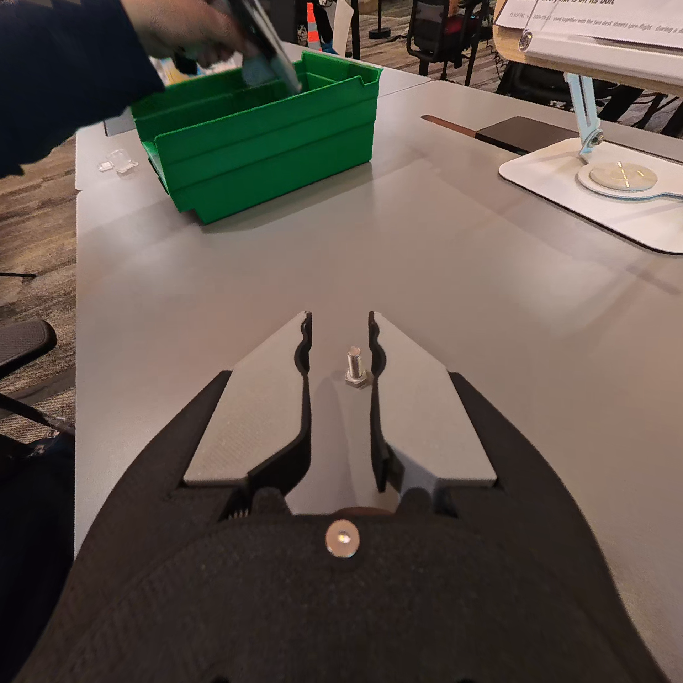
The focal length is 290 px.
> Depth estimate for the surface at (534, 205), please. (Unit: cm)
Roughly 32.9 cm
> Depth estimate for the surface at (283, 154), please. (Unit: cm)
Roughly 35.6 cm
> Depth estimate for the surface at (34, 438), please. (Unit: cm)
Roughly 104.8 cm
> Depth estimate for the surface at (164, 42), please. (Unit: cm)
Roughly 31.9 cm
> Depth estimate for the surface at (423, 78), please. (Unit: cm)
Roughly 66.0 cm
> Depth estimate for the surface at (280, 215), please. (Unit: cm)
Roughly 36.9 cm
